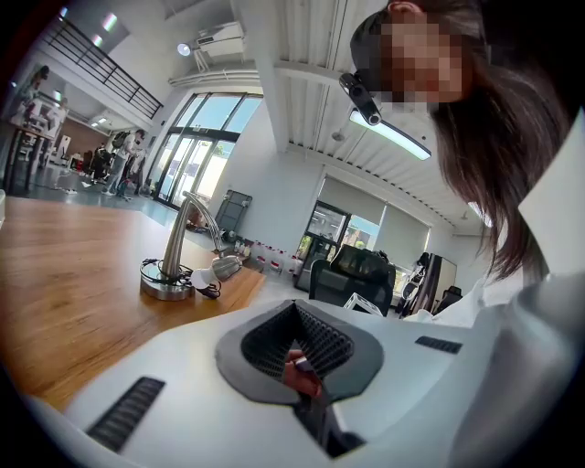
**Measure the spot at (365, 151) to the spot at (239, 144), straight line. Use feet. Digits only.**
9.5

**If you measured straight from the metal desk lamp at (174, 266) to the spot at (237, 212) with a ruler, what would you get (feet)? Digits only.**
9.4

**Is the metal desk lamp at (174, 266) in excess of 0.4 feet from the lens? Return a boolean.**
true

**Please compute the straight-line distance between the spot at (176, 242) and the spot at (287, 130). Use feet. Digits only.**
10.0

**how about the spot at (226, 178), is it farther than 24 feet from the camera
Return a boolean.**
false

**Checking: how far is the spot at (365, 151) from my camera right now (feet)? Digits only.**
7.2

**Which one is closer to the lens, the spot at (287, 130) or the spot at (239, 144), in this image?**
spot at (287, 130)

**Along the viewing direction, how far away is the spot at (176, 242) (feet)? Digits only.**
0.9

